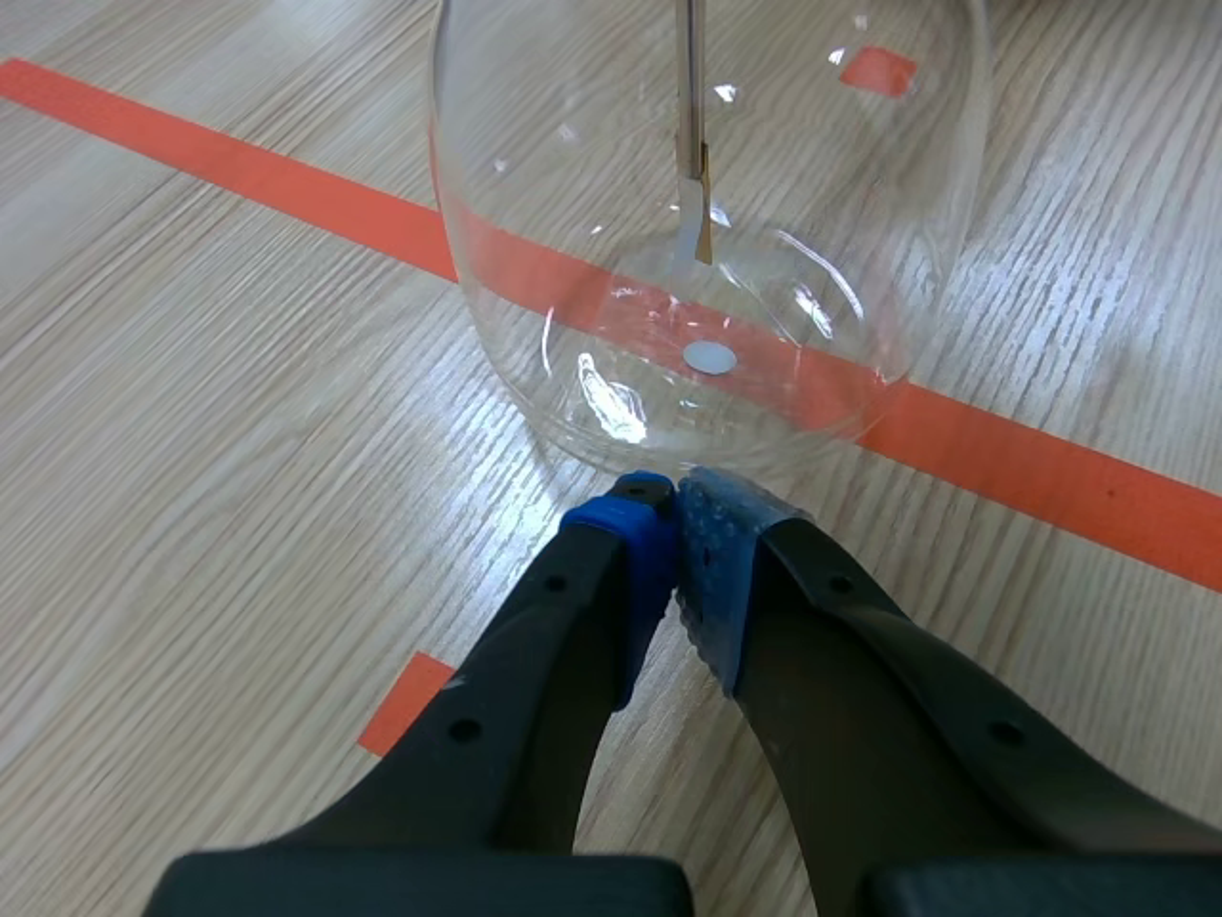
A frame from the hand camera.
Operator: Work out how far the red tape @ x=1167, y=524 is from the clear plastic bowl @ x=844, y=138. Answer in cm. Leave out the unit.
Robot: 13
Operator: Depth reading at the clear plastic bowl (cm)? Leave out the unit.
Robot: 21
